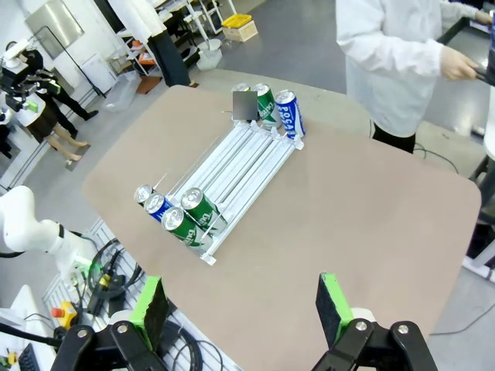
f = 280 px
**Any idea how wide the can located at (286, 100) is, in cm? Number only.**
5

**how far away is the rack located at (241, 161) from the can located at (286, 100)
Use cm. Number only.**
21

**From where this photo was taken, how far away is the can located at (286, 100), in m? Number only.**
0.63

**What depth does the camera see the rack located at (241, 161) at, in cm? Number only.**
75

